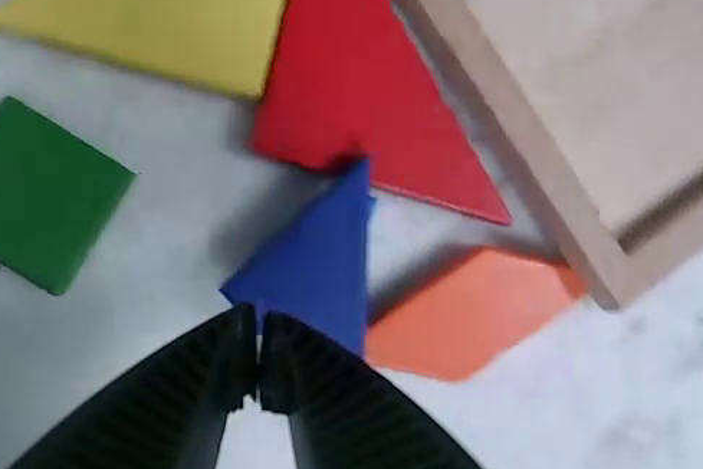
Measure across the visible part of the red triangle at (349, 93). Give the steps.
Real span ≈ 4.8 cm
Endpoints: (253, 147), (418, 55)
Apparent span = √((418 - 253)² + (147 - 55)²) = 189 px
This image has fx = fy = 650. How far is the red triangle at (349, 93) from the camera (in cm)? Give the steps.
Depth = focal length × real span / apparent span = 650 × 4.8 / 189 = 16.5 cm
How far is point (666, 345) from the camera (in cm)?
17.5
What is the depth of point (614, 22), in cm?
17.0
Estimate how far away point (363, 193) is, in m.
0.154
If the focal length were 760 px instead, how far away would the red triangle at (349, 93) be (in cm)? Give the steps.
Depth = focal length × real span / apparent span = 760 × 4.8 / 189 = 19.3 cm
